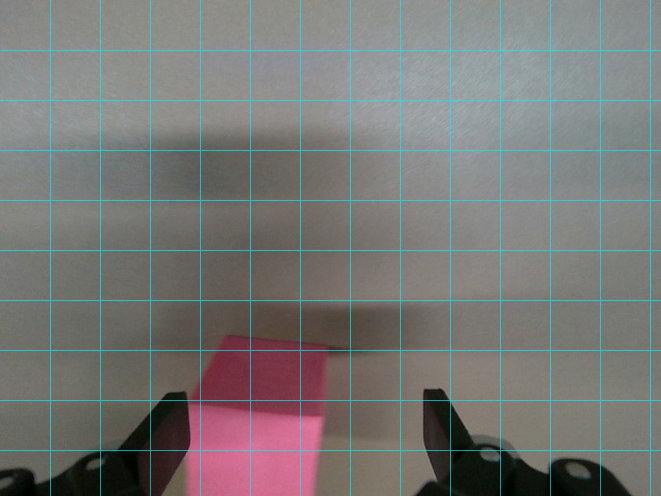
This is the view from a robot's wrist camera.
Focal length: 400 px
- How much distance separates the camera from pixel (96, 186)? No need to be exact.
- 8 in
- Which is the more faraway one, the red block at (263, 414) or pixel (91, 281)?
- pixel (91, 281)
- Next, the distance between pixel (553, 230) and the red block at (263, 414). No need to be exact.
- 7 in
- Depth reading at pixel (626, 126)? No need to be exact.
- 7 in
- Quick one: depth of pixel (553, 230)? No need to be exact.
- 8 in
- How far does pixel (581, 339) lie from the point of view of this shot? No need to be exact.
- 9 in
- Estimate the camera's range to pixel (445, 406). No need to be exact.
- 5 in
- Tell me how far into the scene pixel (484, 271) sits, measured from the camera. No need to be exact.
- 8 in
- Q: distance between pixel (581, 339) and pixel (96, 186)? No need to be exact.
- 11 in
